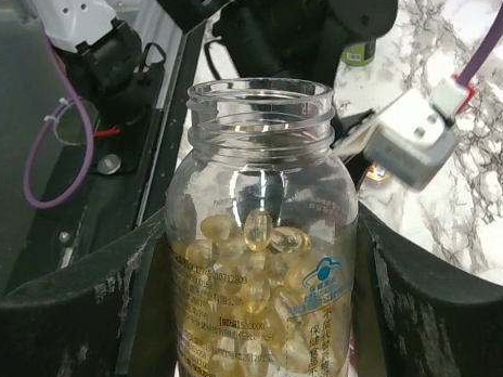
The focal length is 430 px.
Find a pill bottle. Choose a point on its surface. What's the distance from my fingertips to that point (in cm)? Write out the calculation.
Where the fingertips would meet: at (266, 208), depth ≈ 14.9 cm
Pill bottle: at (262, 200), depth ≈ 9.2 cm
Ahead = object depth - fingertip depth = 9.2 - 14.9 = -5.7 cm
Right of the fingertips ≈ 0.2 cm
Down from the fingertips ≈ -0.9 cm
Straight-line distance = sqrt(ahead^2 + right^2 + down^2) = sqrt((-5.7)^2 + 0.2^2 + (-0.9)^2) = 5.8 cm
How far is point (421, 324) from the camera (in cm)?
6.4
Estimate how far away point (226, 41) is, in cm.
29.0
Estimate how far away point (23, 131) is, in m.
0.589
